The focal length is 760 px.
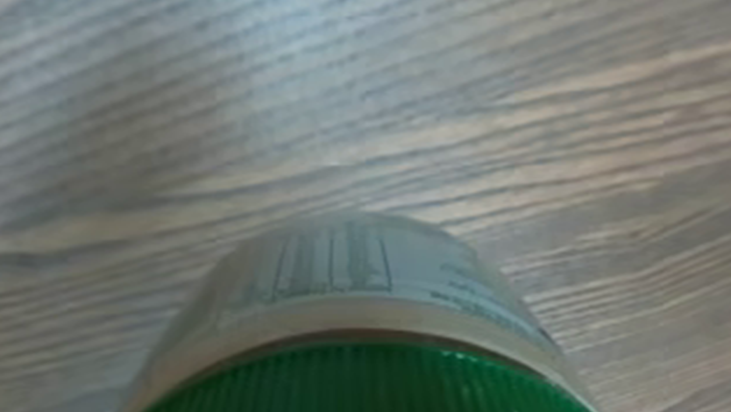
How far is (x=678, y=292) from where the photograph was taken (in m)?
0.353

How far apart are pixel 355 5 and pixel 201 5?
0.058m

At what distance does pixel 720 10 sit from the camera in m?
0.332

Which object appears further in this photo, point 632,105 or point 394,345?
point 632,105

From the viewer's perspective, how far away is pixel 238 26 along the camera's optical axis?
0.295 m

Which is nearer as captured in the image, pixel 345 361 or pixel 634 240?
pixel 345 361

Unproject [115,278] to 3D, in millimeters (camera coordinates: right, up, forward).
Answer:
(-100, -29, 302)

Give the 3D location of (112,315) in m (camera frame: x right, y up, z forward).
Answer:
(-0.102, -0.045, 0.304)

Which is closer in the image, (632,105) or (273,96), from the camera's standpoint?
(273,96)

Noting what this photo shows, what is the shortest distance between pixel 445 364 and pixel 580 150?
273 millimetres

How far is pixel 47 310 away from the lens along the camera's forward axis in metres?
0.298

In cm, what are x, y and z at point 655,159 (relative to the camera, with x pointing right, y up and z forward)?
(12.9, 2.0, 33.9)

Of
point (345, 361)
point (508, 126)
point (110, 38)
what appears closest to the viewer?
point (345, 361)

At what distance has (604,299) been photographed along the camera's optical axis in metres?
0.346

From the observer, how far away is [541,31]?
31.8cm

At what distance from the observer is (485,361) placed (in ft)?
0.254

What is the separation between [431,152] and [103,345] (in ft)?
0.513

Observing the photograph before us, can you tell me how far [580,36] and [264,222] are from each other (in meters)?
0.152

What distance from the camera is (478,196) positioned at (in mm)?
326

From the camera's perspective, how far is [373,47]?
0.306m

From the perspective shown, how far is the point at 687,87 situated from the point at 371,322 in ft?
0.973

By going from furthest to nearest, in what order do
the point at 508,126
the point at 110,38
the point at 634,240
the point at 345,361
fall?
1. the point at 634,240
2. the point at 508,126
3. the point at 110,38
4. the point at 345,361

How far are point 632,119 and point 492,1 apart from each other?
0.081 m
